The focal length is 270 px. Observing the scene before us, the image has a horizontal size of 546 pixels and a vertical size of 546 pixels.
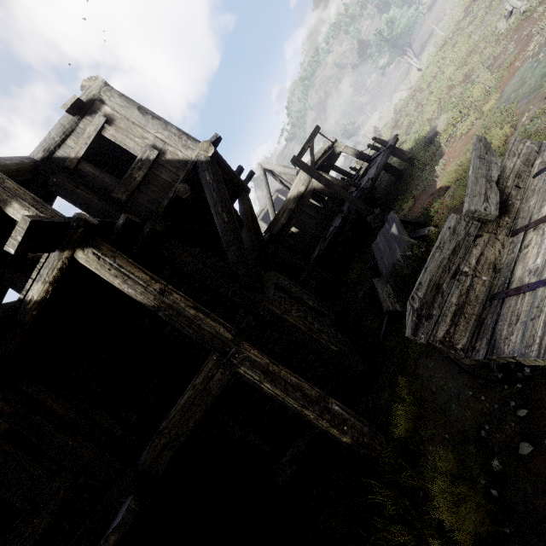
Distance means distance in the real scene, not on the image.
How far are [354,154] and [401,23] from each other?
51.1m

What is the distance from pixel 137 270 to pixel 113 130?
390 cm

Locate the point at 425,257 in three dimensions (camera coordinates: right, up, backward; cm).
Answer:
(332, 34, -595)

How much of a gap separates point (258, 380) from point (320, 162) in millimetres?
16010

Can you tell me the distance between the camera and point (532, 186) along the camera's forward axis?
310cm

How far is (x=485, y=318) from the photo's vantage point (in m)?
2.58

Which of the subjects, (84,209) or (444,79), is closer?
(84,209)

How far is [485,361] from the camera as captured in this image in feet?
7.73

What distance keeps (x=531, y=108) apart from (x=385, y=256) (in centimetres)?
447

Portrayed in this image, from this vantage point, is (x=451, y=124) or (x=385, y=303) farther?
(x=451, y=124)

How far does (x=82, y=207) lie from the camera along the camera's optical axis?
595 centimetres

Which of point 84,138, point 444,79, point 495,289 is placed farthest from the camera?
point 444,79

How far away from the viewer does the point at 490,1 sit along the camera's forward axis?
14.9 metres

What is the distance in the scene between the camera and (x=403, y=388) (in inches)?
164

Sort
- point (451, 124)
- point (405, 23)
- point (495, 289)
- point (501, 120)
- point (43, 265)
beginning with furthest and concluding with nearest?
point (405, 23) > point (451, 124) > point (501, 120) > point (43, 265) > point (495, 289)

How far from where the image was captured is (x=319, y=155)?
1563cm

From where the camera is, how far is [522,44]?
29.1 feet

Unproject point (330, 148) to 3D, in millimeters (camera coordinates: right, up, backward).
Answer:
(3365, 7254, -15953)

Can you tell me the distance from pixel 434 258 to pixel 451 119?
1154cm

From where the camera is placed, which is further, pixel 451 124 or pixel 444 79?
pixel 444 79

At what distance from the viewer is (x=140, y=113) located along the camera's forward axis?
5.75 meters

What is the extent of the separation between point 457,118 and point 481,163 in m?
10.5

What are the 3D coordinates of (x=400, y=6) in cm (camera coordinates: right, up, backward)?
(3431, 7172, -7344)
